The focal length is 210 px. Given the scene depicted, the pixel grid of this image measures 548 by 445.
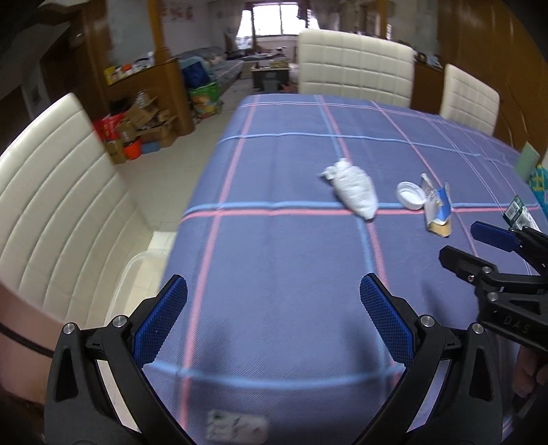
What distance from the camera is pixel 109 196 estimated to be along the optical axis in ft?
1.304

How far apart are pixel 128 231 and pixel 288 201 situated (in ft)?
1.580

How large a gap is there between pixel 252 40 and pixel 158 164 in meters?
4.857

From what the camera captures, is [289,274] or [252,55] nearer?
[289,274]

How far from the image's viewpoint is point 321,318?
14.8 cm

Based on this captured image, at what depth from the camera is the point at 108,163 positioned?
0.377 meters

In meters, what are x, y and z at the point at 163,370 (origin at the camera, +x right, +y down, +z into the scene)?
(-0.087, 0.120, 0.120)

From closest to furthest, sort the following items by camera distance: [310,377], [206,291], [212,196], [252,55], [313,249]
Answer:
[310,377] → [206,291] → [313,249] → [212,196] → [252,55]

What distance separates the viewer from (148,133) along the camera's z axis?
1.748 m

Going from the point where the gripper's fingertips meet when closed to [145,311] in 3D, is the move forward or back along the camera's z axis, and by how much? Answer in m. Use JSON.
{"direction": "back", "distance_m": 0.059}

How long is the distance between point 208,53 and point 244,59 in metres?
0.863

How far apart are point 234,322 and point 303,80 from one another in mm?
651

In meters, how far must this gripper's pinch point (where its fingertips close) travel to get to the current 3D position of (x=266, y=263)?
0.052

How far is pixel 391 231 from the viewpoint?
0.640 feet

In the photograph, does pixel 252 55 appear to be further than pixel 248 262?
Yes

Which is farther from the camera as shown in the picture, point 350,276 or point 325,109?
point 325,109

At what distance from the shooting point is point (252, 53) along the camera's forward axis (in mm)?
4301

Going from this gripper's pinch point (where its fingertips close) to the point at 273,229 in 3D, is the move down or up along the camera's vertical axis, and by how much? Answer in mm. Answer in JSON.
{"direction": "up", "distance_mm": 26}

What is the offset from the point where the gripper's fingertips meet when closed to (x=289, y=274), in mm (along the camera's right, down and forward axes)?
(14, 11, 44)

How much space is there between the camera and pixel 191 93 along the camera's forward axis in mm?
2016

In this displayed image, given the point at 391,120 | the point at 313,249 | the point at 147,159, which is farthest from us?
the point at 147,159

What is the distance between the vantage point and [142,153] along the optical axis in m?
1.879

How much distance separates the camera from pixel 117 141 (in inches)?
65.75

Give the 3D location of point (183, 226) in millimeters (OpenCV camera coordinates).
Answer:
(-100, 7, 221)

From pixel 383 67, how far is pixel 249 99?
448 millimetres

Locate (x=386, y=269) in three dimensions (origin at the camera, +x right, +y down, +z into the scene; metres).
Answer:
(0.103, 0.045, 0.169)

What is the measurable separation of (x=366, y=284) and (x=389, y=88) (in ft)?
2.317
